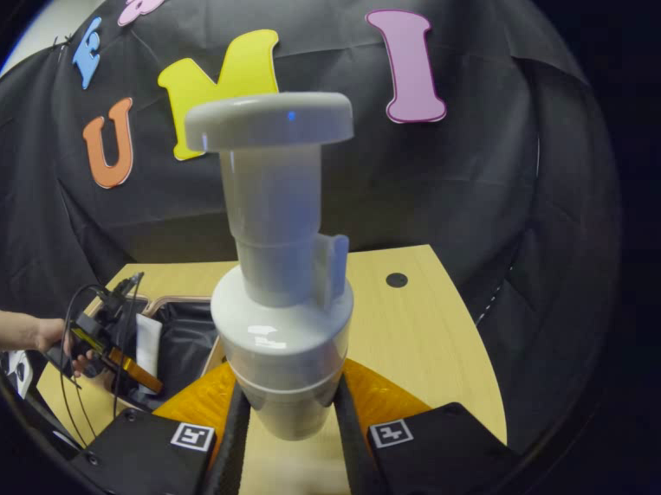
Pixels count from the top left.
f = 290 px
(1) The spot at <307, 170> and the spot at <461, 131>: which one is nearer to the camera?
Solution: the spot at <307, 170>
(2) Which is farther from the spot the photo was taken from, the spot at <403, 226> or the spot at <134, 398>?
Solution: the spot at <403, 226>
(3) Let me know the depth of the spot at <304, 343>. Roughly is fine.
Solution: 0.07m
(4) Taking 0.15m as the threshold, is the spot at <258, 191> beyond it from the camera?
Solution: no
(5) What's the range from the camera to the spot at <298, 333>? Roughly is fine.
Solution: 0.08m
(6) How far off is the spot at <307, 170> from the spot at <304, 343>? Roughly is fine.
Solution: 0.05m
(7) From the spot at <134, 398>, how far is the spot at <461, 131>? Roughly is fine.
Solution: 1.03m
